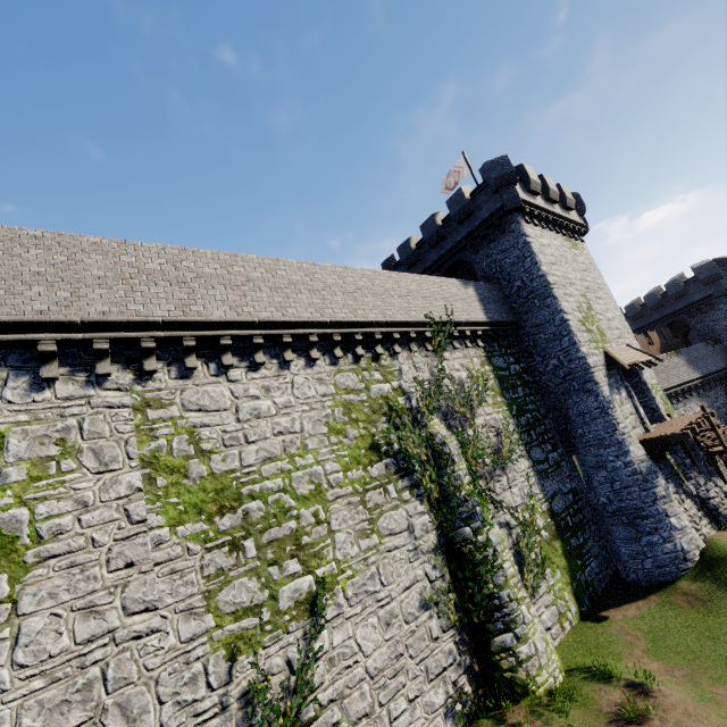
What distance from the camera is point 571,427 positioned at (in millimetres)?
19406

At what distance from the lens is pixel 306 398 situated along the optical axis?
12.0 meters

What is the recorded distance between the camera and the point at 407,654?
34.7 feet

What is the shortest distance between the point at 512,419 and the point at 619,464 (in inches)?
205

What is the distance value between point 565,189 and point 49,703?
33119 millimetres

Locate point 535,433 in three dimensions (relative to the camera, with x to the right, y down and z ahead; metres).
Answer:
(8.94, 3.63, 18.88)

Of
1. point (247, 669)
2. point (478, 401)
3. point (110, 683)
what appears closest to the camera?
point (110, 683)

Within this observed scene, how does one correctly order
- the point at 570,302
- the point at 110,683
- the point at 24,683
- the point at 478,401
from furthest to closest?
the point at 570,302 > the point at 478,401 > the point at 110,683 > the point at 24,683

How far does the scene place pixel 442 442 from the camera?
557 inches

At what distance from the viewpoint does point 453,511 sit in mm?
13094

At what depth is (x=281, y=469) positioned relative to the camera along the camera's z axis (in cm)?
1058

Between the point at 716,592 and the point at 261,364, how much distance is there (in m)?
19.6

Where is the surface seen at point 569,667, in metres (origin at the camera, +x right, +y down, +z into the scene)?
(6.97, 10.27, 12.29)

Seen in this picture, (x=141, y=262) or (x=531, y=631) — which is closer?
(x=141, y=262)

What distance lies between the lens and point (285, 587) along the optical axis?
945 cm

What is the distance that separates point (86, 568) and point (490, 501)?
13.3 meters

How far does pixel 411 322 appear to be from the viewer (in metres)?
15.8

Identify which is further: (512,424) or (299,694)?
(512,424)

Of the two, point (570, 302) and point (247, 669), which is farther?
point (570, 302)

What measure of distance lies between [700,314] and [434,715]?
134 ft

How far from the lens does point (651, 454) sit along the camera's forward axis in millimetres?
17844

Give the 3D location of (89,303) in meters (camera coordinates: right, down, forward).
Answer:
(-6.75, -1.47, 8.95)

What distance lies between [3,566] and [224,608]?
4.35 m
